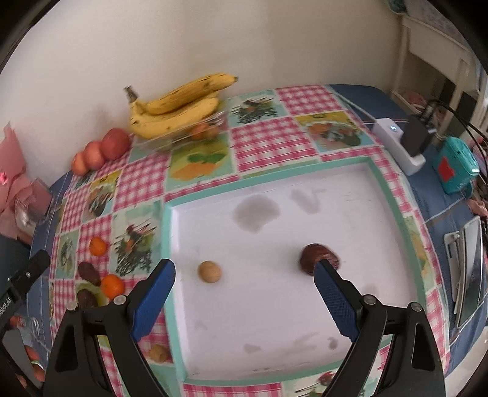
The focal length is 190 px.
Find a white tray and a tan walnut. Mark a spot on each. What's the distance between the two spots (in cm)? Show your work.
White tray: pixel (171, 244), depth ≈ 22.9 cm
Tan walnut: pixel (209, 272), depth ≈ 19.3 cm
Difference across the image ≈ 6.1 cm
Depth difference = 22.9 − 19.3 = 3.6 cm
Straight-line distance = √(difference across the image² + depth difference²) = √(6.1² + 3.6²) = 7.1 cm
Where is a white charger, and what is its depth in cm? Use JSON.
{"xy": [397, 145], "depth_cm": 22.4}
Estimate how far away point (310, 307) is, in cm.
17.6
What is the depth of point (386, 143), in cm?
24.8
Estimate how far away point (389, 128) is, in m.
0.239
